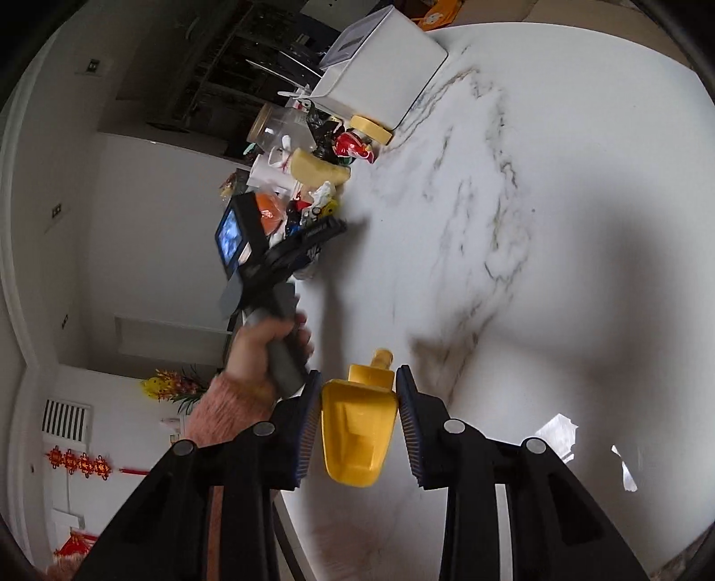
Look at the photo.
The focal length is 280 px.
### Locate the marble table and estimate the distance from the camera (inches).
(558, 223), 5.8 inches

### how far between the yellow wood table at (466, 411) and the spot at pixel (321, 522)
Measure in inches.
Not found.

